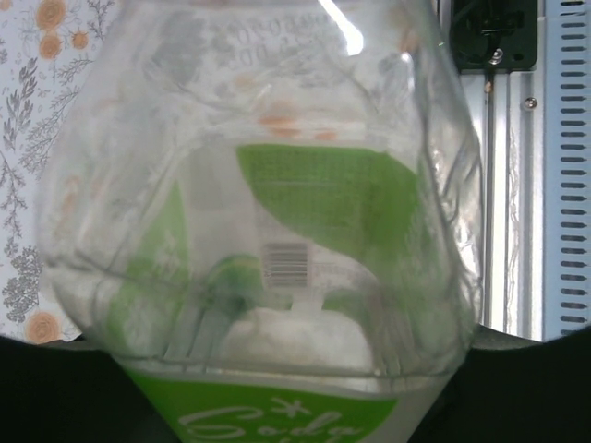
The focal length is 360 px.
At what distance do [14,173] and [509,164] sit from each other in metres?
0.51

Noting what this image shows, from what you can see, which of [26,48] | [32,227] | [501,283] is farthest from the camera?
[26,48]

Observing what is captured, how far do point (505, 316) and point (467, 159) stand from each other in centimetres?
13.7

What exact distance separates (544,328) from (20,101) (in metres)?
0.58

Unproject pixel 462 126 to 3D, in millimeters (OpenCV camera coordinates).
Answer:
(151, -85, 319)

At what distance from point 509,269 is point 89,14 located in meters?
0.51

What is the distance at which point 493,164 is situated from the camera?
1.036 ft

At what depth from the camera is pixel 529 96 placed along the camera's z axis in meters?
0.32

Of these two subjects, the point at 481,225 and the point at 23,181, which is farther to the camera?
the point at 23,181

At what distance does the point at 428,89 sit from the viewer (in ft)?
1.05

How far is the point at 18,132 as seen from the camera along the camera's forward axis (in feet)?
1.33

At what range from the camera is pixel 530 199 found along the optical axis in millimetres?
308

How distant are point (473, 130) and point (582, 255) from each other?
0.448ft

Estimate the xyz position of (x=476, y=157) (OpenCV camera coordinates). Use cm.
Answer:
(16.2, -5.7, 31.7)

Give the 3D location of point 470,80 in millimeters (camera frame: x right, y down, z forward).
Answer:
(163, -129, 327)

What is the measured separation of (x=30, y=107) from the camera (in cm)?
40.6

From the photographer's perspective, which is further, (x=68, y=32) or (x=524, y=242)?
(x=68, y=32)

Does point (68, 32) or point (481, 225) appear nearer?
point (481, 225)

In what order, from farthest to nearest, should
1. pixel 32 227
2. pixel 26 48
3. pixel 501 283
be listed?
pixel 26 48
pixel 32 227
pixel 501 283

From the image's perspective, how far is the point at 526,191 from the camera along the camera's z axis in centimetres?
30.9

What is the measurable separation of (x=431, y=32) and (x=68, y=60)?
388 mm

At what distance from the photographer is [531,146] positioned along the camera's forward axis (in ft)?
1.02

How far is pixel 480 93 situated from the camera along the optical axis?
1.064ft
